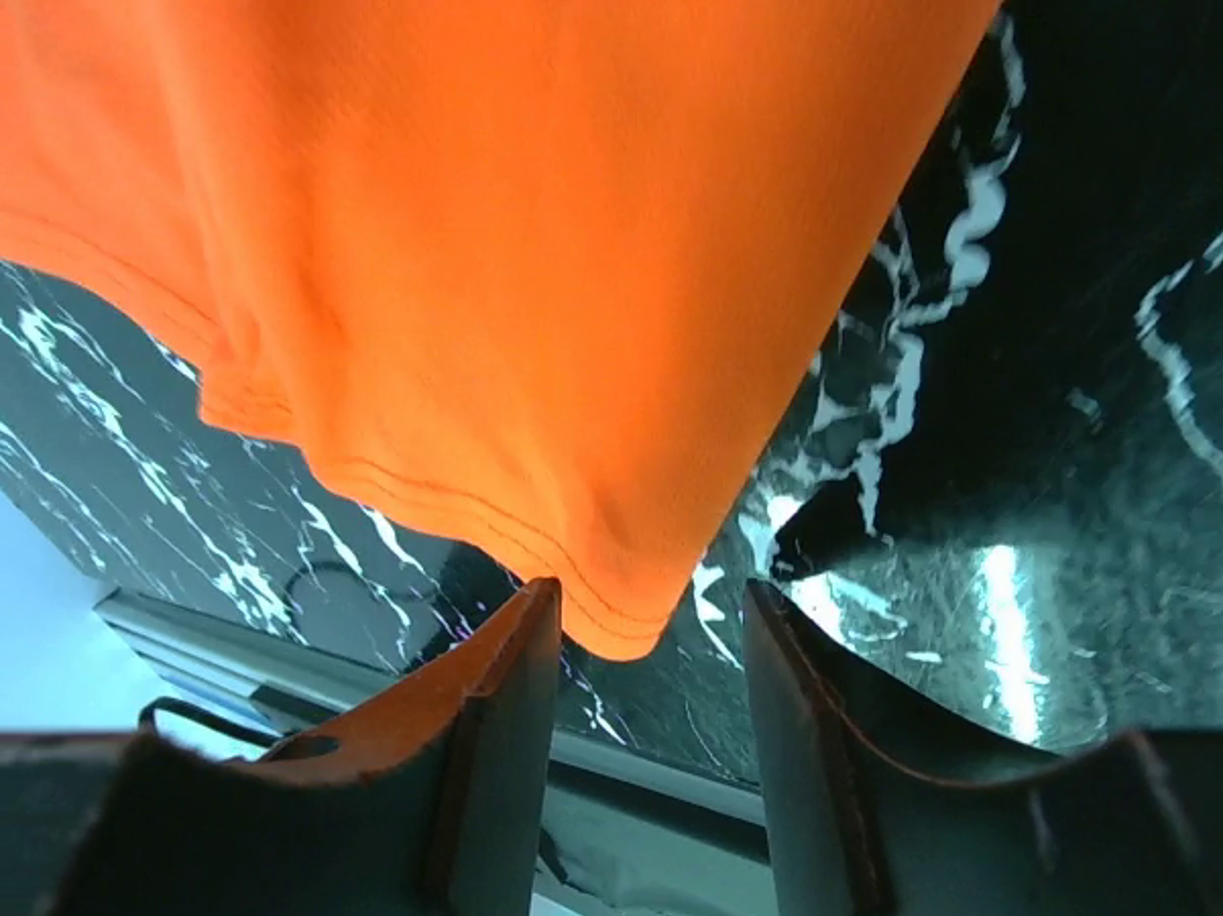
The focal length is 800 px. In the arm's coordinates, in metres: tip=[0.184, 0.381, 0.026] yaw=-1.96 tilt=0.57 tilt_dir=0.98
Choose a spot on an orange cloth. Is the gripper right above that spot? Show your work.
Orange cloth: pixel (513, 255)
Where the gripper would land: (671, 575)
Gap right in the picture ~ -0.030 m
Gap up in the picture ~ 0.058 m
Picture right, in the arm's axes = (cos(yaw), sin(yaw)) = (cos(-1.96), sin(-1.96)) = (-0.379, -0.925)
Picture up, in the arm's axes = (-sin(yaw), cos(yaw)) = (0.925, -0.379)
Move = gap right * picture right + gap up * picture up = -0.030 * (-0.379, -0.925) + 0.058 * (0.925, -0.379) = (0.065, 0.006) m
Target = tip + move = (0.184, 0.381) + (0.065, 0.006) = (0.249, 0.387) m
Length of the move = sqrt(0.065**2 + 0.006**2) = 0.065 m
Lined up (within 0.02 m)? 0.065 >= 0.02, so no
